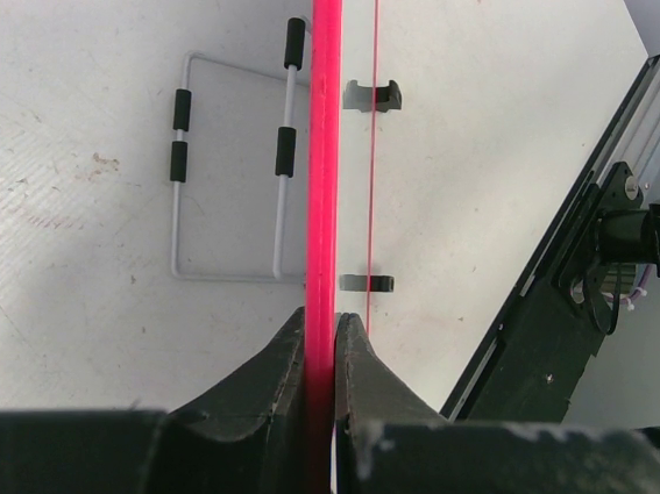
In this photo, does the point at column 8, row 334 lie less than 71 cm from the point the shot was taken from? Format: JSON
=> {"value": true}
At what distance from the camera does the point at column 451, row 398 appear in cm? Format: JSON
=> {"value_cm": 47.2}
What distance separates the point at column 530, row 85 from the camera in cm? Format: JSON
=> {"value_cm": 52.9}
